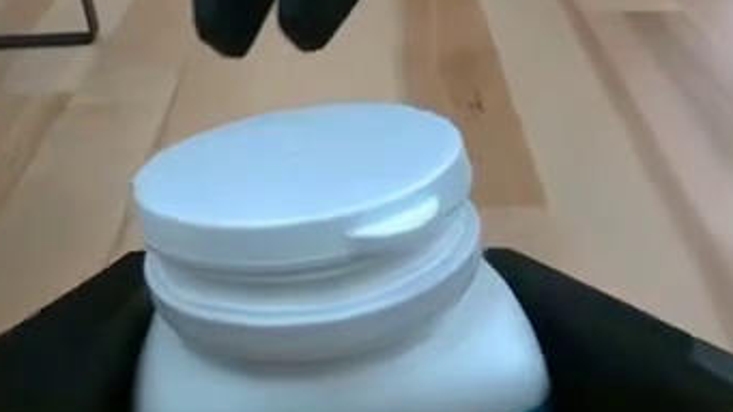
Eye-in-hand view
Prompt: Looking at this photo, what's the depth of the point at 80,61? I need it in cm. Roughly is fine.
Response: About 30 centimeters.

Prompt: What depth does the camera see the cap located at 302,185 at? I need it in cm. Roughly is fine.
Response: About 8 centimeters.

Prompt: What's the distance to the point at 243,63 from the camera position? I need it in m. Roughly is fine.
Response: About 0.30 meters.

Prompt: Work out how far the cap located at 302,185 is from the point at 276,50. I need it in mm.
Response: About 244 millimeters.

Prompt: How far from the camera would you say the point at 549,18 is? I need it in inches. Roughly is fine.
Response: About 13 inches.

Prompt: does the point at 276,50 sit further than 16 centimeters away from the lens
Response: Yes.

